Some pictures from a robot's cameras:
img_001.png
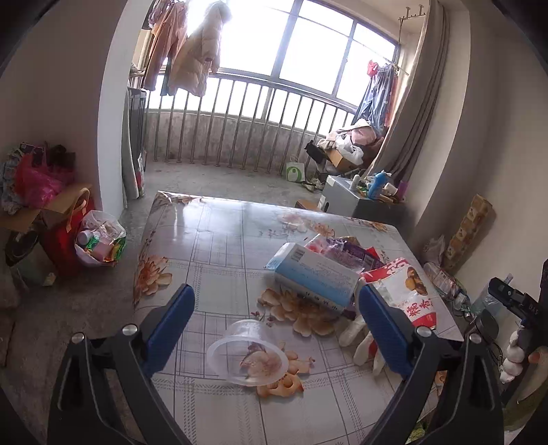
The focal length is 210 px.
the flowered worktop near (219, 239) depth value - 41.4 cm
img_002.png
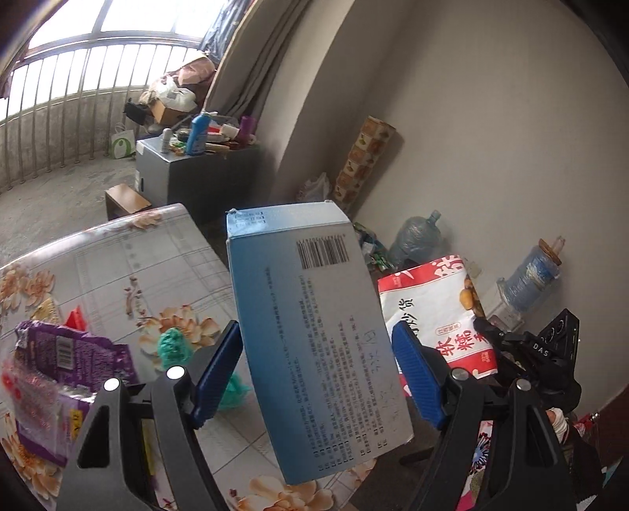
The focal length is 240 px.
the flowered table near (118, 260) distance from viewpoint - 30.2 cm
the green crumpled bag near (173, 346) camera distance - 21.4 cm
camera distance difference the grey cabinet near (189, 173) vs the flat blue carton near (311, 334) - 76.0 cm
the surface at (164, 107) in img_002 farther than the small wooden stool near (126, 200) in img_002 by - 17.3 cm
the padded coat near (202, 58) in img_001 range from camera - 110.8 cm
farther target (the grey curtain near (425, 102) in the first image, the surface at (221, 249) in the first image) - the grey curtain near (425, 102) in the first image
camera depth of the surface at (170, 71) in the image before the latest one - 116.0 cm
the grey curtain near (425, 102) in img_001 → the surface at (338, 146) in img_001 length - 87.0 cm
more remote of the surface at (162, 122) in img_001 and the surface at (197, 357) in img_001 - the surface at (162, 122) in img_001
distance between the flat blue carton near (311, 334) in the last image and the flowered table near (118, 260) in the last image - 37.7 cm
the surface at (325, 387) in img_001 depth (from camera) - 21.0 cm
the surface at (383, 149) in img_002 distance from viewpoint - 136.5 cm
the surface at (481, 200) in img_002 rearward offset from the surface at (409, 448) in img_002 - 53.4 cm
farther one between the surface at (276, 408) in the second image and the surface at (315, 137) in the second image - the surface at (315, 137) in the second image
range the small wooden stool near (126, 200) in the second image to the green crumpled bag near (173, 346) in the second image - 98.2 cm
